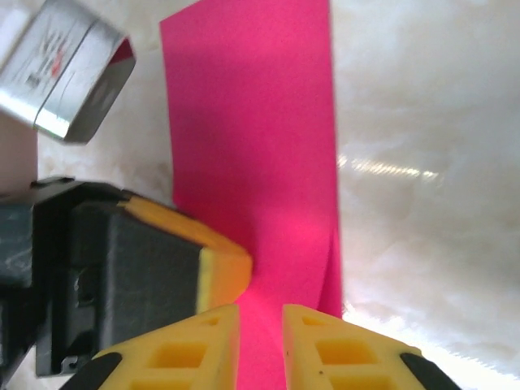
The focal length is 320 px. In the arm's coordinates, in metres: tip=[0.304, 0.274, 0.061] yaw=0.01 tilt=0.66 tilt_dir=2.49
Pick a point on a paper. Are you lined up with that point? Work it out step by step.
Paper: at (252, 138)
Going straight down, the gripper lands at: (323, 273)
Offset right in the picture ~ -0.034 m
Offset up in the picture ~ 0.059 m
Picture right, in the arm's axes = (cos(yaw), sin(yaw)) = (cos(0.01), sin(0.01)) = (1.000, 0.010)
Picture up, in the arm's axes = (-sin(yaw), cos(yaw)) = (-0.010, 1.000)
Move = offset right * picture right + offset up * picture up = -0.034 * (1.000, 0.010) + 0.059 * (-0.010, 1.000) = (-0.035, 0.059) m
Target = tip + move = (0.304, 0.274) + (-0.035, 0.059) = (0.269, 0.333) m
Distance to move = sqrt((-0.035)**2 + 0.059**2) = 0.069 m
Lined up (within 0.02 m)? 0.069 >= 0.02, so no
